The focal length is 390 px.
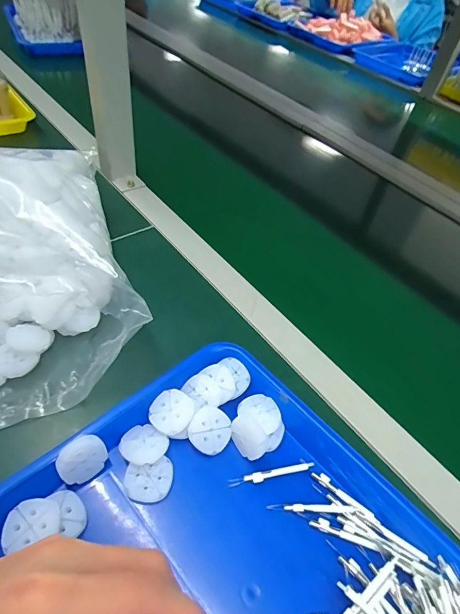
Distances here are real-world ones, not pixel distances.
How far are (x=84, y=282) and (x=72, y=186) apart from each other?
6.25 inches

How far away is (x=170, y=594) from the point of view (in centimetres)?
17.7

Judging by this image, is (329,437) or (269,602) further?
(329,437)

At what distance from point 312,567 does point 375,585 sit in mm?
42

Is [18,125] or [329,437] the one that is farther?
[18,125]

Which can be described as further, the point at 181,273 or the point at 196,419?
the point at 181,273

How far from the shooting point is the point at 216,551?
279 millimetres

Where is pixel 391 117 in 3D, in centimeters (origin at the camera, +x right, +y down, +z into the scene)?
(72.8, -85.3, 174.6)

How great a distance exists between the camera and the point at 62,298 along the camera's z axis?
37.5cm

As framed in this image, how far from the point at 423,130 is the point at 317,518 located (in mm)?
1148

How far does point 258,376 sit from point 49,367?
0.20 meters

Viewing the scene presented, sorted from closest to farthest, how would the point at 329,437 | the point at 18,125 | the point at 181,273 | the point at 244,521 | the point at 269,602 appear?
the point at 269,602, the point at 244,521, the point at 329,437, the point at 181,273, the point at 18,125

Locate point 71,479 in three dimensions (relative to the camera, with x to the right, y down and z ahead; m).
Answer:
(-0.117, 0.127, 0.286)

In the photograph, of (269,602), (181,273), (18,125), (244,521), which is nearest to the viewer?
(269,602)

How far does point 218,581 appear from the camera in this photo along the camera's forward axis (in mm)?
268

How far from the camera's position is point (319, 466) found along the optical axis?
1.058 feet

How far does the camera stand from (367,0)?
1641 millimetres

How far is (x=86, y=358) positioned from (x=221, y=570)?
20.9cm

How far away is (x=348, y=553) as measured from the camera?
0.28 metres

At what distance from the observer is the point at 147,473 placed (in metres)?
0.30

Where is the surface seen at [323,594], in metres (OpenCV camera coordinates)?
(0.064, 0.197, 0.265)

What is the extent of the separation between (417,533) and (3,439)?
33.8cm

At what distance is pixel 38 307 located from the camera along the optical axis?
0.37 metres
